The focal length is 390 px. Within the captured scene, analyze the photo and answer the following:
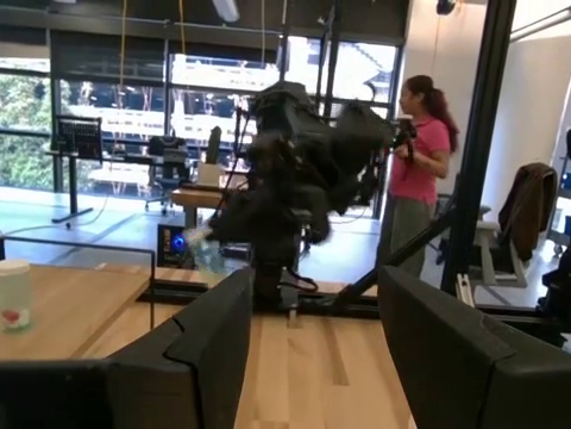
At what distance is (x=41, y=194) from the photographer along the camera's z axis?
12.995ft

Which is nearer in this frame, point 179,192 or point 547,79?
point 179,192

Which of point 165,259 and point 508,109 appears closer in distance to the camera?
point 165,259

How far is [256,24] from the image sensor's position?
3.914 metres

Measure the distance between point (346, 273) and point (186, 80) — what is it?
2.497 meters

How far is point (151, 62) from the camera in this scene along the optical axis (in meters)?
3.861

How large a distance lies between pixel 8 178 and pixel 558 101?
564.6cm

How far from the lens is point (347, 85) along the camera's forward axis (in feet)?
13.217

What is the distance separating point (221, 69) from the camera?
389.4 centimetres

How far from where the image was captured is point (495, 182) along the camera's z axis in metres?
3.816

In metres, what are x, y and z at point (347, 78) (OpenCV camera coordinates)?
(0.646, -1.416, 4.023)

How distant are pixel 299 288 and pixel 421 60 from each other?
3.838m

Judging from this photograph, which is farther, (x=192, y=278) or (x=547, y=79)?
(x=547, y=79)

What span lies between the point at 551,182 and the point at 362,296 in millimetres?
2112

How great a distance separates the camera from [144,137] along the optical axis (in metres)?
3.908

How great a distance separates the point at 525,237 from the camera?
2321mm

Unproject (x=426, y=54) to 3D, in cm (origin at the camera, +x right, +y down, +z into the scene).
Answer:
(143.0, -162.6, 393.4)
